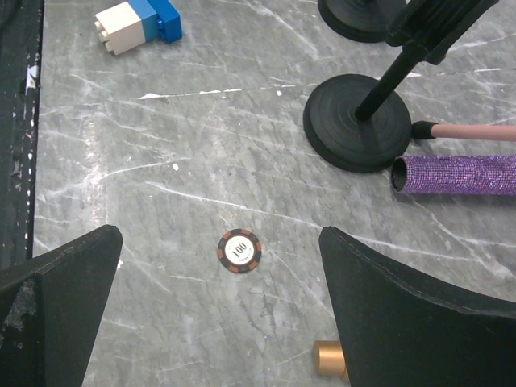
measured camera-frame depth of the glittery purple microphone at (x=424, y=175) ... 32.7 centimeters
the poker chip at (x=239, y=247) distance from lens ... 32.0 centimeters
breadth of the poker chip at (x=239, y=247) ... 4.1 centimeters
